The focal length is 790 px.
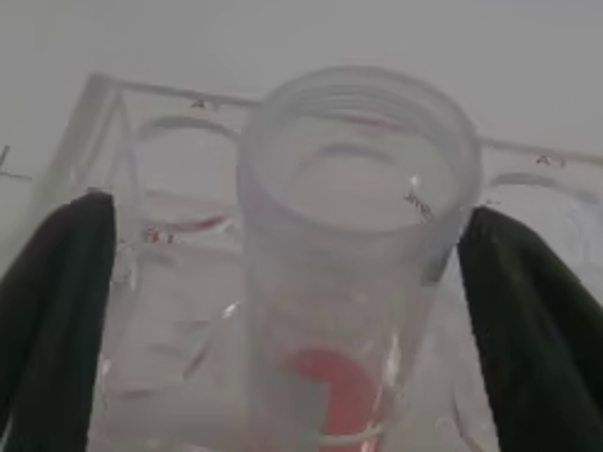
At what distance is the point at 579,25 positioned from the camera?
12.25 inches

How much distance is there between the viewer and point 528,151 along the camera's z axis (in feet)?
0.888

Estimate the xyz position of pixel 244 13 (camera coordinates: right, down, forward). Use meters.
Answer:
(-0.023, -0.082, 0.308)

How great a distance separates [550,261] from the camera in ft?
0.383

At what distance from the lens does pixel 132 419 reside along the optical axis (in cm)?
20.0

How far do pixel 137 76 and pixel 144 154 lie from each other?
0.038 m

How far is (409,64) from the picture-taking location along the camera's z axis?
11.57 inches

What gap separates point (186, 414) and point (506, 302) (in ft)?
0.363

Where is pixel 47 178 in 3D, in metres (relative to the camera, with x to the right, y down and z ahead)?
(-0.084, -0.016, 0.254)

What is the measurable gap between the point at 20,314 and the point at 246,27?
0.725 feet

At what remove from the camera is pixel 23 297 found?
0.103 meters

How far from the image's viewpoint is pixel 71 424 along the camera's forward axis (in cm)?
9.8

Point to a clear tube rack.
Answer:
(178, 253)

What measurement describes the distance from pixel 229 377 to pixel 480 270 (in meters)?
0.101

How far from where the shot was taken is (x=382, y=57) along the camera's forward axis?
29.6 centimetres
